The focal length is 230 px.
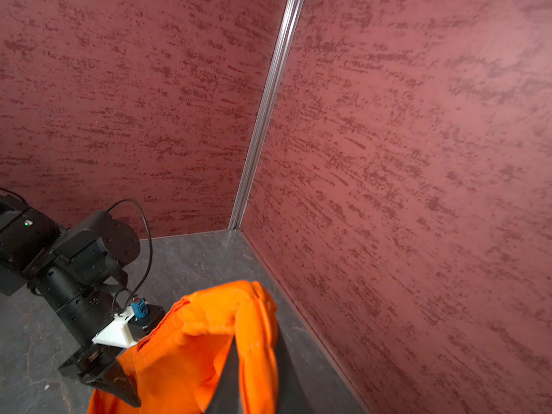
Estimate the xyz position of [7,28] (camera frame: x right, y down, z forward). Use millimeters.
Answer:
(-512, -319, 385)

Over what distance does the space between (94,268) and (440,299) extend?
0.546 meters

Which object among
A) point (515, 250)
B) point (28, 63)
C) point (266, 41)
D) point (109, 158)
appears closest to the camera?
point (515, 250)

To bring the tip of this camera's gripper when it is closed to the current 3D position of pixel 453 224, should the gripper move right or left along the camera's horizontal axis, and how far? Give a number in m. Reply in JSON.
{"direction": "right", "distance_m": 0.307}

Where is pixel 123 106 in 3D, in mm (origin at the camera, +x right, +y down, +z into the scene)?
(-393, -242, 555)

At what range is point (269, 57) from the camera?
28.31 inches

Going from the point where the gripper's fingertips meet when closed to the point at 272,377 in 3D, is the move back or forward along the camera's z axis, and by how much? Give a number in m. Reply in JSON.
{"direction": "back", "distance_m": 0.026}

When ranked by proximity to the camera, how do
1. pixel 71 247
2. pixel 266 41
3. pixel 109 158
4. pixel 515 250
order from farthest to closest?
pixel 266 41
pixel 109 158
pixel 515 250
pixel 71 247

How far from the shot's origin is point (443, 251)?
1.436 ft

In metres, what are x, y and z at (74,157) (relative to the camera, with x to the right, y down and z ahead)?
(-0.519, -0.120, 0.545)

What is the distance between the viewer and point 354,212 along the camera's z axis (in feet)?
1.853

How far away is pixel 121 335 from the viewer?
250 mm

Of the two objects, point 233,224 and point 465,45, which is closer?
point 465,45

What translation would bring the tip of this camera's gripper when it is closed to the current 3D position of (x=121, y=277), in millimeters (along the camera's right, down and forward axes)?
(-186, 35, 184)

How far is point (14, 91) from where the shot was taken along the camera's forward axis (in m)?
0.429

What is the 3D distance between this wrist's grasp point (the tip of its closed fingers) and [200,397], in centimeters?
7.9

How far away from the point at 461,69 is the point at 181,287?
73.5 cm

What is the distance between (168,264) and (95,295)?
40.8cm

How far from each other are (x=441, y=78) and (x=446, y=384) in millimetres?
500

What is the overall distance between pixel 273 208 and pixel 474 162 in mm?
527

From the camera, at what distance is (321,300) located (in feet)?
2.171

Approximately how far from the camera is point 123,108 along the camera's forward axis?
1.825 ft

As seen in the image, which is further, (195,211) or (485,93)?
(195,211)

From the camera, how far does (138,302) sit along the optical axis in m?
0.255

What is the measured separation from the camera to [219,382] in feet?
0.211

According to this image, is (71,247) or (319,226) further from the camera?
(319,226)

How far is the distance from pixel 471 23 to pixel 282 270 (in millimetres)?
676
